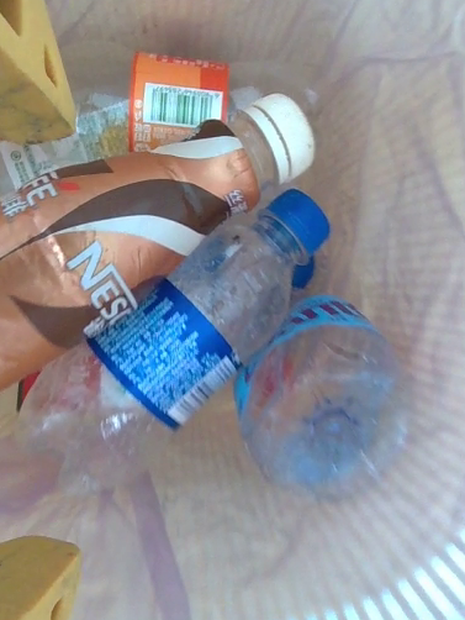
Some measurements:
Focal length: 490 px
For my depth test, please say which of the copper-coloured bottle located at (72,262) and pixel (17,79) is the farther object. copper-coloured bottle located at (72,262)
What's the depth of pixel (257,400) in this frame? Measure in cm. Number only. 17.9
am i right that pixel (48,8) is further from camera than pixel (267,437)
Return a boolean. True
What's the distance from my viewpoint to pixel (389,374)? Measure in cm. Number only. 16.9
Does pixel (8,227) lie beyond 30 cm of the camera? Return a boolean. False
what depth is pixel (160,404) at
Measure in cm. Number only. 19.0
